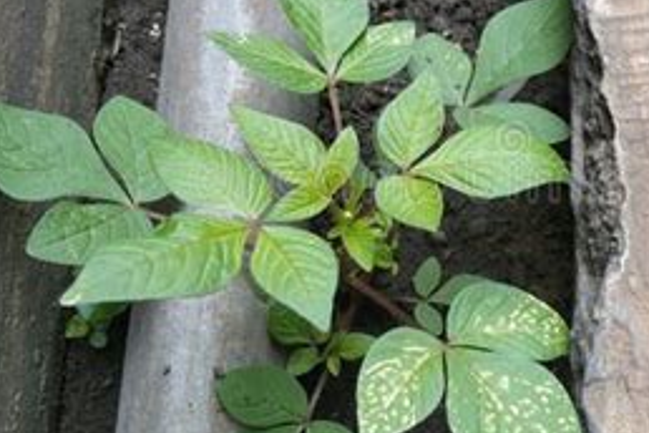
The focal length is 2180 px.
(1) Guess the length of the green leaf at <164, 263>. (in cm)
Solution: A ruler laid along the green leaf at <164, 263> would read about 5.2 centimetres.
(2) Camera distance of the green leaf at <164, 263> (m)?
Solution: Looking through the camera, the green leaf at <164, 263> is about 0.595 metres away.
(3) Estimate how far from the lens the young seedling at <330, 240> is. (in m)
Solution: The range from the camera to the young seedling at <330, 240> is 0.687 metres.
